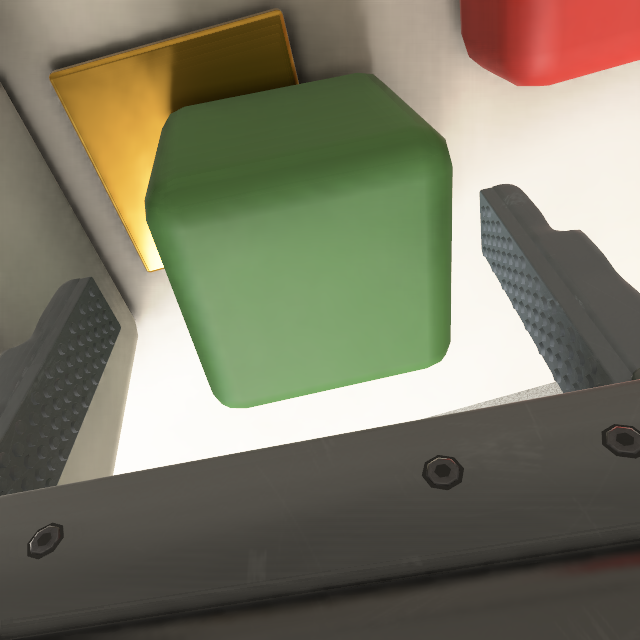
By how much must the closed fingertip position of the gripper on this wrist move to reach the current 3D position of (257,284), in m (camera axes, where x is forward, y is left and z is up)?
(0.002, 0.009, -0.006)

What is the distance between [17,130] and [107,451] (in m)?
0.122

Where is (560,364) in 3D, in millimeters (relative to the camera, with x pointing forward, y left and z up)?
(105, -48, -9)

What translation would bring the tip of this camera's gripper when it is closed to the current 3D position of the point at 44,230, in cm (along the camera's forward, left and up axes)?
(3.9, 9.1, 1.6)

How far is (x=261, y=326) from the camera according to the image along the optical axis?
165mm

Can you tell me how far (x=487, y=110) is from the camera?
0.236 m

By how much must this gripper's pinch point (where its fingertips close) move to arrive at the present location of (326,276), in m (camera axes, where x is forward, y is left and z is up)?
(0.004, -0.011, -0.004)

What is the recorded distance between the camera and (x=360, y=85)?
18.5 centimetres

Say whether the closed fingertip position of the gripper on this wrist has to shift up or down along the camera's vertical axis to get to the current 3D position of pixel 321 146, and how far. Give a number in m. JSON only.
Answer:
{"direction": "up", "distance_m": 0.031}

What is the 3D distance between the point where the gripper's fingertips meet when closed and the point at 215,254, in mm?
21

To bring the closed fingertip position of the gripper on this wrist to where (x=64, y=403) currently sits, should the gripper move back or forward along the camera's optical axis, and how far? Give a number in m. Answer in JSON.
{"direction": "back", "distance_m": 0.026}

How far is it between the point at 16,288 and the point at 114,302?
76 millimetres

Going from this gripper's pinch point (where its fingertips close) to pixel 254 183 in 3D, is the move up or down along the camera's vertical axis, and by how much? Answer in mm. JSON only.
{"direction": "up", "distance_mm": 20}

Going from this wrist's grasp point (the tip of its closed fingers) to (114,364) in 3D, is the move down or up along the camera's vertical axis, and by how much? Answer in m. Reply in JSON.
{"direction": "down", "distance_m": 0.035}

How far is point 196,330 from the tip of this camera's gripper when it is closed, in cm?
3.7

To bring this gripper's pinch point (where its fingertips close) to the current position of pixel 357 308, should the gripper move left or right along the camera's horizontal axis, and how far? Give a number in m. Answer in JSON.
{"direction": "right", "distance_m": 0.021}

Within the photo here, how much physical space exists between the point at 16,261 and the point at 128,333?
0.082m

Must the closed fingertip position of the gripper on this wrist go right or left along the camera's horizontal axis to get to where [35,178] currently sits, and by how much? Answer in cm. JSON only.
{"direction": "left", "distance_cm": 9.7}

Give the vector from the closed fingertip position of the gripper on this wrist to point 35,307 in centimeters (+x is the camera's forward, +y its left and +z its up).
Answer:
(1.8, 8.3, -1.2)

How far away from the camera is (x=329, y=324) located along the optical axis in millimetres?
169
